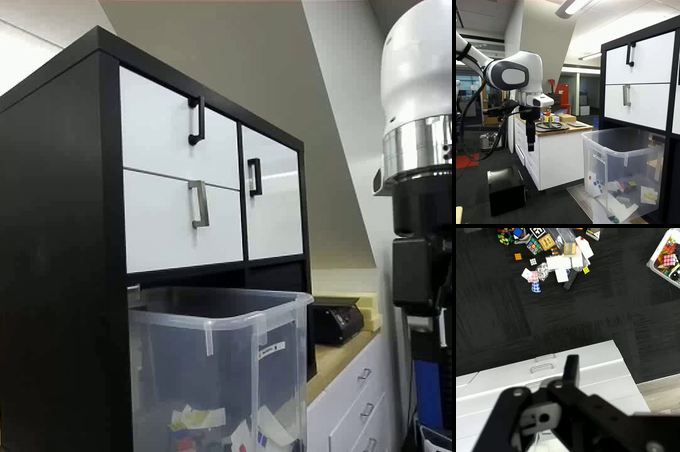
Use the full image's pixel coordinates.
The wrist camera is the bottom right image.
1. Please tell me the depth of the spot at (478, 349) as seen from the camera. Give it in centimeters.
147.1 cm
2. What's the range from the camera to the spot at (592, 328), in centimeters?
141.7 cm
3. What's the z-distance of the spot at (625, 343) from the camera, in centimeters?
144.5 cm
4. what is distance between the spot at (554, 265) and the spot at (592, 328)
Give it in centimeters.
42.8 cm
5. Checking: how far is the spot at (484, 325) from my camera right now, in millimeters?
1418 mm
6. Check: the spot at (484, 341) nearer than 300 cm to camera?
yes
